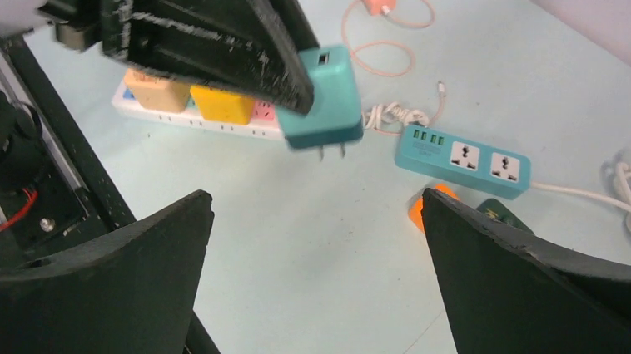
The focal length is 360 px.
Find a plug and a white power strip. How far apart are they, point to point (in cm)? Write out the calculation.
Plug: pixel (324, 100), depth ≈ 16.8 cm
White power strip: pixel (240, 130), depth ≈ 46.4 cm
Gap in the image plane ≈ 10.3 cm
Depth gap = 46.4 − 16.8 = 29.6 cm
Distance = √(gap in the image plane² + depth gap²) = √(10.3² + 29.6²) = 31.3 cm
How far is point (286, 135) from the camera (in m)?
0.183
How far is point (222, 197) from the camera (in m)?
0.437
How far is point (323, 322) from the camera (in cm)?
37.8
